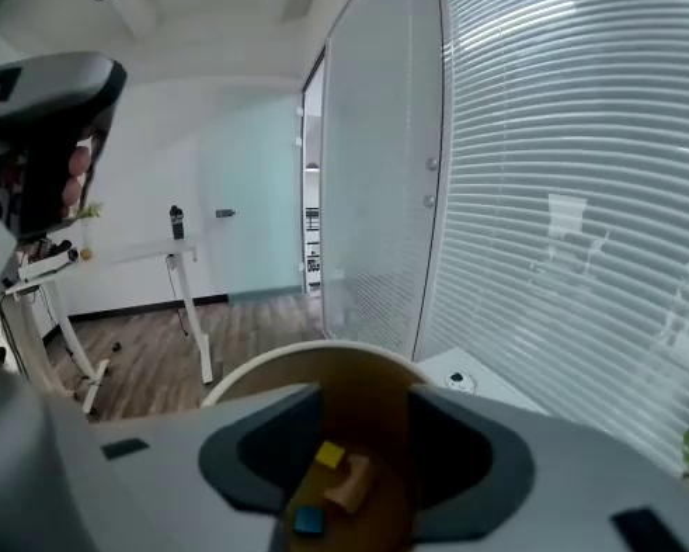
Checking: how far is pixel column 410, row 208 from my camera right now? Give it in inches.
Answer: approx. 23.2 inches
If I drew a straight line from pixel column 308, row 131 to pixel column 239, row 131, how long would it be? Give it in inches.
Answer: approx. 27.7 inches
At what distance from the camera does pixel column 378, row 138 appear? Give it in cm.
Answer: approx. 70.8 centimeters
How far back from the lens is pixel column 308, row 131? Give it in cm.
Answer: approx. 205.5 centimeters
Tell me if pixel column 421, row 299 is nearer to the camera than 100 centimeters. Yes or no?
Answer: yes
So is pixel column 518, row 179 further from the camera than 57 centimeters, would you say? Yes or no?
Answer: no
